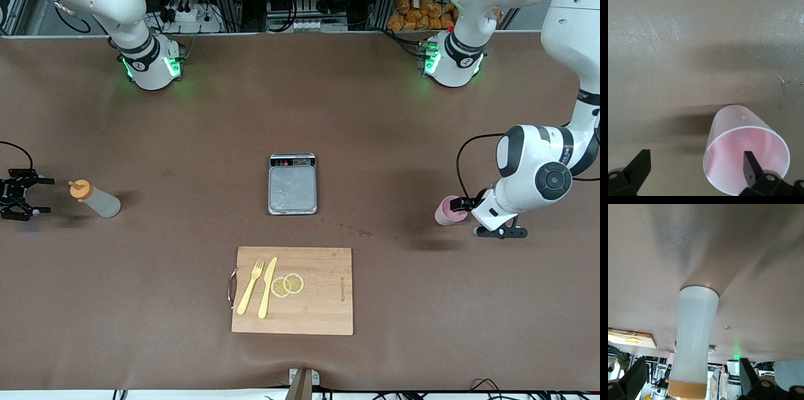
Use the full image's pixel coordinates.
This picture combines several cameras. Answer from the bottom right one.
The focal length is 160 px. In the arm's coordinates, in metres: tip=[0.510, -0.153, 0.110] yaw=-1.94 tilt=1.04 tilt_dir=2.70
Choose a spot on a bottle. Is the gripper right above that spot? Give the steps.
Bottle: at (694, 343)
Where the gripper would land: (705, 269)
Error right in the picture ≈ -0.005 m
Error up in the picture ≈ -0.052 m
Picture right, in the arm's axes = (cos(yaw), sin(yaw)) = (cos(-1.94), sin(-1.94)) = (-0.361, -0.933)
Picture up, in the arm's axes = (-sin(yaw), cos(yaw)) = (0.933, -0.361)
Move = error right * picture right + error up * picture up = -0.005 * (-0.361, -0.933) + (-0.052) * (0.933, -0.361) = (-0.047, 0.023) m
Goal = tip + move = (0.510, -0.153) + (-0.047, 0.023) = (0.463, -0.130) m
Distance to move = sqrt((-0.047)^2 + 0.023^2) = 0.052 m
Lined up (within 0.02 m)? 0.052 >= 0.02, so no
